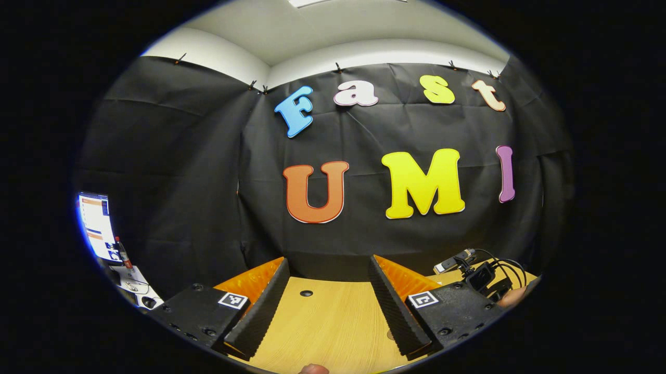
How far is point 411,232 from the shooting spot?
585 millimetres

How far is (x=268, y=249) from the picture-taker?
0.729 metres

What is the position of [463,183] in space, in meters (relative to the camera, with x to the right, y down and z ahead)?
(0.549, -0.029, 0.532)

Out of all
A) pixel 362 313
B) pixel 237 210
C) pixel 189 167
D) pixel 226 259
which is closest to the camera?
pixel 362 313

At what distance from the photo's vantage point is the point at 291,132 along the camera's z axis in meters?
0.802

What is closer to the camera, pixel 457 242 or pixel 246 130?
pixel 457 242

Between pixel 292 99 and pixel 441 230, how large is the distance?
42.23 inches

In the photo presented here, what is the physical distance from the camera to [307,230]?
700mm

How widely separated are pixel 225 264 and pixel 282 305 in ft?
1.123

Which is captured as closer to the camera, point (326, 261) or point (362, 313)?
point (362, 313)

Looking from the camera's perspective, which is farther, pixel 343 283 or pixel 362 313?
pixel 343 283

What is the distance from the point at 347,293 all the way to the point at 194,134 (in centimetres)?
101.9

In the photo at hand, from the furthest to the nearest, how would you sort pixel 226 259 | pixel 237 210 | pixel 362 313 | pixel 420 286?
pixel 237 210 > pixel 226 259 > pixel 362 313 > pixel 420 286

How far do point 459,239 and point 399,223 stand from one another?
30.1 centimetres

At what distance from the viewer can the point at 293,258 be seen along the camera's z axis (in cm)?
70.9

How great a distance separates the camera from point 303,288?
0.604m

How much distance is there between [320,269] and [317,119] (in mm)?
831

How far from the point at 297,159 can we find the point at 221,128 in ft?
1.491

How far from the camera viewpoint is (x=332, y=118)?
753 mm

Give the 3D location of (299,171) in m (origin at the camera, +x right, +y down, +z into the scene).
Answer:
(-0.143, -0.097, 0.745)

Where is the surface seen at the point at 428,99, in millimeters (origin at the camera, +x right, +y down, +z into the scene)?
(490, -515, 615)

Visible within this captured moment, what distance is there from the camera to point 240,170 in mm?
750

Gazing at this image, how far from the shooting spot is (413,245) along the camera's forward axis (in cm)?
57.8
